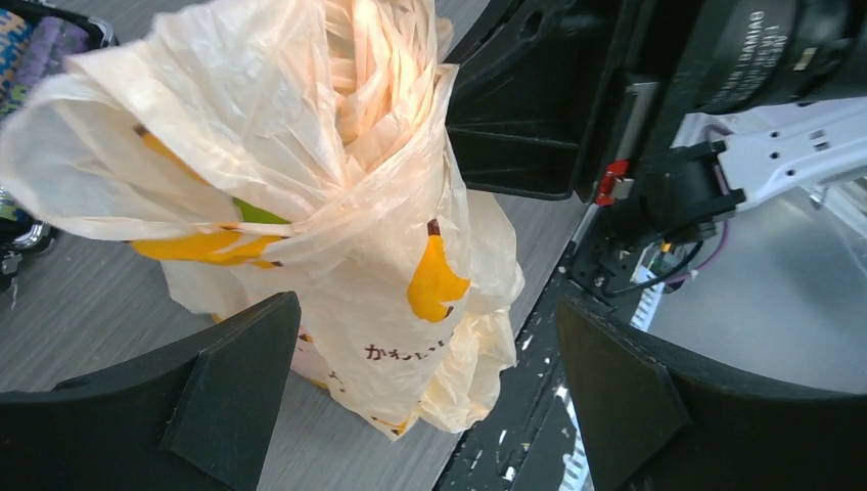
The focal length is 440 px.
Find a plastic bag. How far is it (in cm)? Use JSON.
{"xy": [239, 147], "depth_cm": 13.4}
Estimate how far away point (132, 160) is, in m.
0.132
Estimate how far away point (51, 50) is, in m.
0.356
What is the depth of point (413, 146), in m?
0.141
